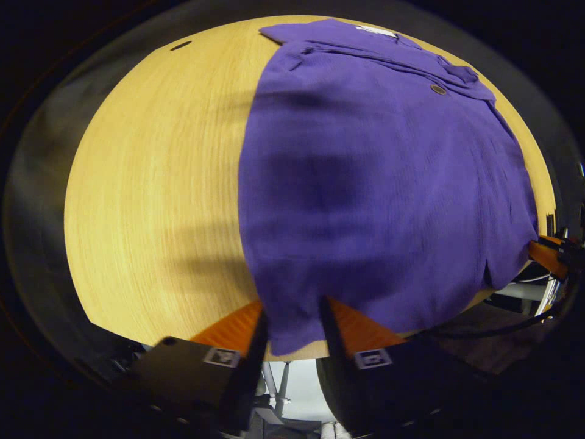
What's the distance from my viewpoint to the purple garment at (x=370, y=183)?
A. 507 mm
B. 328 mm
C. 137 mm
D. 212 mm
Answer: C
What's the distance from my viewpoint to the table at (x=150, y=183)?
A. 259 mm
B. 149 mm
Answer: B
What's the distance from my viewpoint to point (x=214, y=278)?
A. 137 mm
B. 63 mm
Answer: A
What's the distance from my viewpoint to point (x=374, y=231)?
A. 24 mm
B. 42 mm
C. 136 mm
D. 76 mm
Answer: C
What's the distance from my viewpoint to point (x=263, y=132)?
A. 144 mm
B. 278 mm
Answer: A
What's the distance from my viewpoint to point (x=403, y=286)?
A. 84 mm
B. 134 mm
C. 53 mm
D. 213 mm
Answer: B
